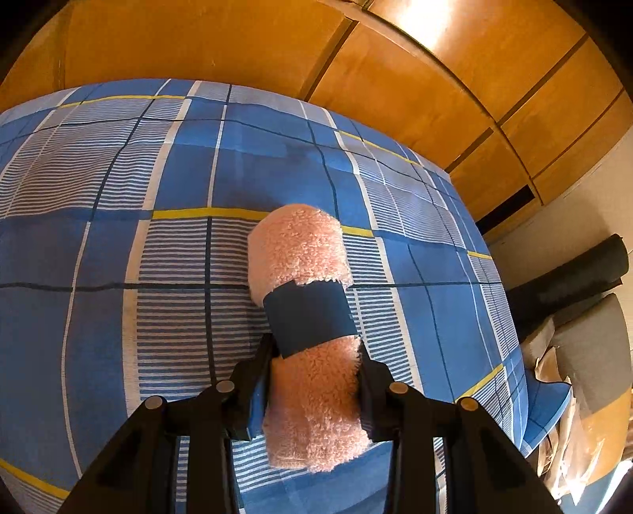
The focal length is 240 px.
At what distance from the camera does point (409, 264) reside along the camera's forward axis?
208 millimetres

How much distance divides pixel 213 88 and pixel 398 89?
0.915 ft

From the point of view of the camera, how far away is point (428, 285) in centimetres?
20.9

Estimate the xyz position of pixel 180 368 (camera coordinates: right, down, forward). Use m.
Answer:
(-0.062, 0.044, 0.097)

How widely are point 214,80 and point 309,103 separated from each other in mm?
139

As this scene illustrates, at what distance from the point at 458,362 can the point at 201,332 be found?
211mm

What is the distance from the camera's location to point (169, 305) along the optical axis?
108mm

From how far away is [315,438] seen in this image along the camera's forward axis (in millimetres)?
78

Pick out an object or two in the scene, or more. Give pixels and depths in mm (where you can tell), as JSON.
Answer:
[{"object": "blue plaid bedspread", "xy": [119, 237], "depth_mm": 106}, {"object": "rolled pink fluffy towel", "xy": [301, 253], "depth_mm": 109}, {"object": "dark blue band", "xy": [309, 316]}]

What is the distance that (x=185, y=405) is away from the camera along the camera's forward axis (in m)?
0.07

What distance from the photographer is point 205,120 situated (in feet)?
0.57

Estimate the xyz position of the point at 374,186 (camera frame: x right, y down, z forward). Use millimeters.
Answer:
(67, -94, 239)

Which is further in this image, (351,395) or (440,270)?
(440,270)

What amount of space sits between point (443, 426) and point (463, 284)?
0.23 meters

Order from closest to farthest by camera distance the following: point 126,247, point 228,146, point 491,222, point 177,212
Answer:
point 126,247, point 177,212, point 228,146, point 491,222

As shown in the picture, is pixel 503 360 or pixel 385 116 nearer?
pixel 503 360

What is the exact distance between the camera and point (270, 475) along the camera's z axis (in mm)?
89

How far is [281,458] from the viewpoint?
0.08 meters
